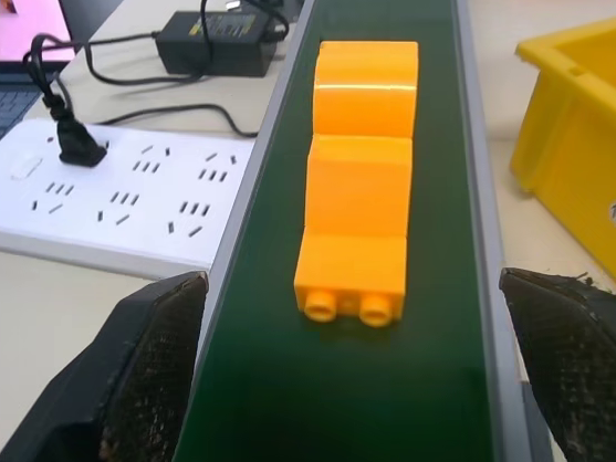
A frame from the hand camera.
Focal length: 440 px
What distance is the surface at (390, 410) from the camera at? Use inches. It's 4.3 in away.
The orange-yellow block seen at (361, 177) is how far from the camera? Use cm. Roughly 12.3 cm.
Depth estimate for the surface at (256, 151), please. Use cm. Looks like 17.5 cm.
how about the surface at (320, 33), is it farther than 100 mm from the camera Yep.
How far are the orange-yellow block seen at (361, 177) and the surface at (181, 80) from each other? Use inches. About 10.6 in apart.
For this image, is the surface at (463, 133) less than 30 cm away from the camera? Yep.
